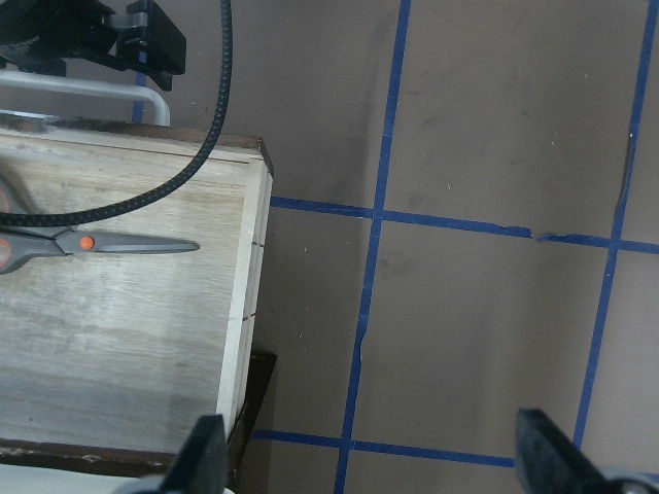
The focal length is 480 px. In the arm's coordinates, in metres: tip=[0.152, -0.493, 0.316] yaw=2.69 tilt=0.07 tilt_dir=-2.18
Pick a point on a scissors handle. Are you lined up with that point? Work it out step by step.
Scissors handle: pixel (19, 247)
Going straight down, the gripper lands at: (343, 296)
Error right in the image ≈ -0.242 m
Error up in the image ≈ 0.058 m
Image right, in the arm's axes = (cos(yaw), sin(yaw)) = (cos(2.69), sin(2.69)) = (-0.900, 0.436)
Image up, in the arm's axes = (-sin(yaw), cos(yaw)) = (-0.436, -0.900)
Move = error right * image right + error up * image up = -0.242 * (-0.900, 0.436) + 0.058 * (-0.436, -0.900) = (0.193, -0.158) m
New position = tip + move = (0.152, -0.493) + (0.193, -0.158) = (0.345, -0.651) m
Length of the move = sqrt(0.193^2 + (-0.158)^2) = 0.249 m
Lined up (within 0.02 m)? 0.249 >= 0.02, so no
